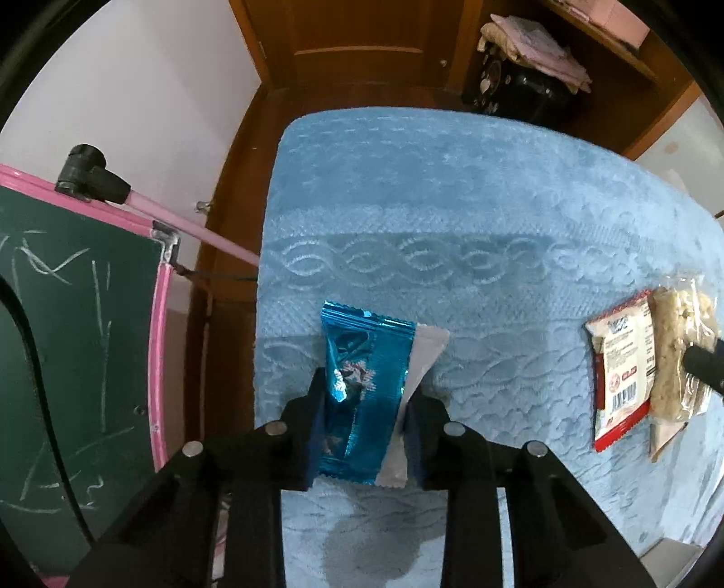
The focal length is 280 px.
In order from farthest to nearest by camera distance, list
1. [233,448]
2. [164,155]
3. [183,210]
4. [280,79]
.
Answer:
1. [280,79]
2. [183,210]
3. [164,155]
4. [233,448]

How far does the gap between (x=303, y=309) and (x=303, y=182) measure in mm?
69

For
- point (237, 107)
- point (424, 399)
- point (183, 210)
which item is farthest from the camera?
point (237, 107)

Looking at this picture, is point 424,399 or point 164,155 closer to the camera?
point 424,399

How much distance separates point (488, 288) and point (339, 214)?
8.1 centimetres

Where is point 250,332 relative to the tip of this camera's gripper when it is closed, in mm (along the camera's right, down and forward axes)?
(-337, 42, 677)

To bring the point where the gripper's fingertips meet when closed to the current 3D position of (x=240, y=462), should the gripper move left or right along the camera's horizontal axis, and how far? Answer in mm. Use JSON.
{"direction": "left", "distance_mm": 33}

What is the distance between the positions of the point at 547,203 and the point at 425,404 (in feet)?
0.443

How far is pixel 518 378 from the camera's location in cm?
11.6

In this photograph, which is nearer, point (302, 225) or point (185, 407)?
point (302, 225)

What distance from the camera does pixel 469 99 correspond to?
0.876 m

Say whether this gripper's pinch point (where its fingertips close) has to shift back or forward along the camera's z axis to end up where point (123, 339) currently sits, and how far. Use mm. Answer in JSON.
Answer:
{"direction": "forward", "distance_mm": 101}

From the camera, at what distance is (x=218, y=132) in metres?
0.755

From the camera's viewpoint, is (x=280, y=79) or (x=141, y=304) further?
(x=280, y=79)

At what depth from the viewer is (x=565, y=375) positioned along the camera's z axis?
0.114 meters

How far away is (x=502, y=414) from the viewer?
0.114 m

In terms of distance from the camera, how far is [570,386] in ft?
0.370

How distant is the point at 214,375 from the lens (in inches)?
31.12

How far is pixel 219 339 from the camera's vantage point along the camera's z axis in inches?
31.86

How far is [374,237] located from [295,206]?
0.147 ft

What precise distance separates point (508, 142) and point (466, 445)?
0.173 metres

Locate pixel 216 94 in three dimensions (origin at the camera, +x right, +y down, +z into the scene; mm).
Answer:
(-499, -744, 662)

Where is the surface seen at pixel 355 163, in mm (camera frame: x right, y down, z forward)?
(-2, -78, 137)

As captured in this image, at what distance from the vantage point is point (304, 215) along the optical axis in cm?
13.3

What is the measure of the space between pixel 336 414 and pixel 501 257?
0.347 ft

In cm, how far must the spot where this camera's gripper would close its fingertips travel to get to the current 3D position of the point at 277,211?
9.5

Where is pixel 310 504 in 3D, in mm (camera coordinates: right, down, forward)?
(-25, 98, 112)
